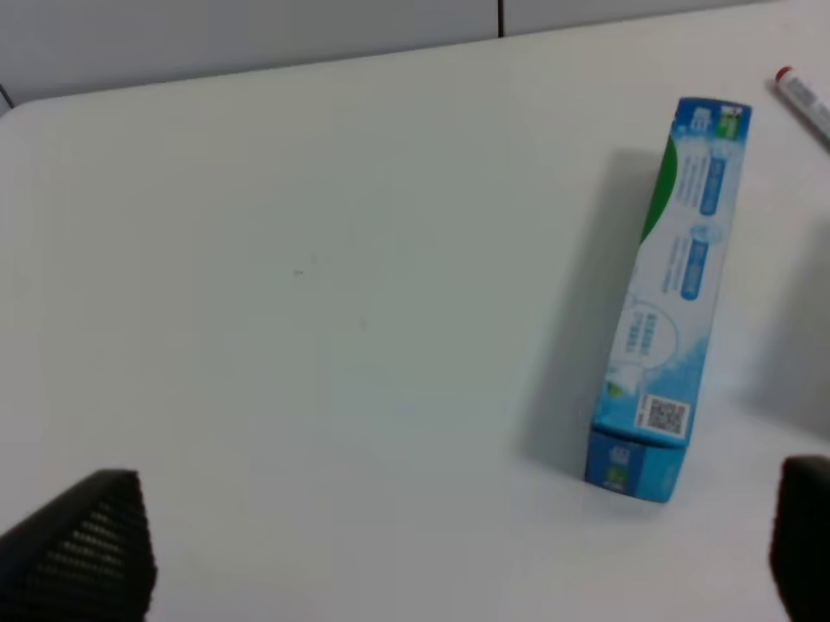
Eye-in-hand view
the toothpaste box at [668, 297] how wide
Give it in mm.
40 mm
